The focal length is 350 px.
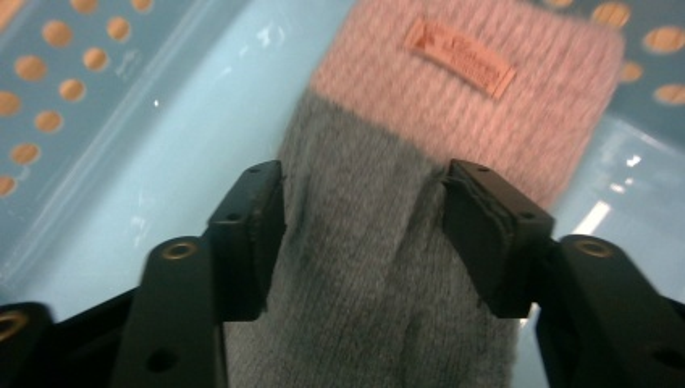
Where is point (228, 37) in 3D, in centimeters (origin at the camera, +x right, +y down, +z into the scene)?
(-5.1, -6.9, 15.5)

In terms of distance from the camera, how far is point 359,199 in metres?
0.115

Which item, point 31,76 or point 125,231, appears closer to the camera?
point 31,76

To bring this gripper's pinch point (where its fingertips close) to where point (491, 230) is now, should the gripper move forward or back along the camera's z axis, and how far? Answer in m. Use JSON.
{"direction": "back", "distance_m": 0.027}

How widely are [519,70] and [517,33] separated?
0.039 feet

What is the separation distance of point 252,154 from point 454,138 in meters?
0.081

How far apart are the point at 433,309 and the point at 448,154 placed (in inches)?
1.94

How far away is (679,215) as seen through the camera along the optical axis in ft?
0.402

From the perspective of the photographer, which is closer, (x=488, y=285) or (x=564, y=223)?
(x=488, y=285)

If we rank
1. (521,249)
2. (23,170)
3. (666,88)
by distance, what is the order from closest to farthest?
(521,249) < (666,88) < (23,170)

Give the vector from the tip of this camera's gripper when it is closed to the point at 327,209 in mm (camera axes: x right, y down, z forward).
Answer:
(-10, 10, 9)

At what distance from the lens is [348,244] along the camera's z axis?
11.4 centimetres

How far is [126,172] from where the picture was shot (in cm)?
15.0

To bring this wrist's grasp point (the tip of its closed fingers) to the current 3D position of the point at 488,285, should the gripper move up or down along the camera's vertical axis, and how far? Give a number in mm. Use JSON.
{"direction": "down", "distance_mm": 26}

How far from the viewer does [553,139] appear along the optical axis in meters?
0.109

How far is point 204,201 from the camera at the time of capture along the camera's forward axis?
14.6cm

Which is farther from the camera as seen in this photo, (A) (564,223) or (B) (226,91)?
(B) (226,91)

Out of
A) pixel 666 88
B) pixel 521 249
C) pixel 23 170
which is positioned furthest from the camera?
pixel 23 170

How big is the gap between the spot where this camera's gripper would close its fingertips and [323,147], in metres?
0.021

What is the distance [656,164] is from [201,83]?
18.2 centimetres

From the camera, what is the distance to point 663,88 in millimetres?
109

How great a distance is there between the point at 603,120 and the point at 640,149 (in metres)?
0.016

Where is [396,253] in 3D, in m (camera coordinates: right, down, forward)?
(0.017, 0.019, 0.111)

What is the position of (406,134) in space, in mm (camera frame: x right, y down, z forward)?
(21, -20, 117)

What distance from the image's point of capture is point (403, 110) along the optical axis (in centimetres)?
11.8

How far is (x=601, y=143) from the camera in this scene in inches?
5.09

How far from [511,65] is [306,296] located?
0.100 m
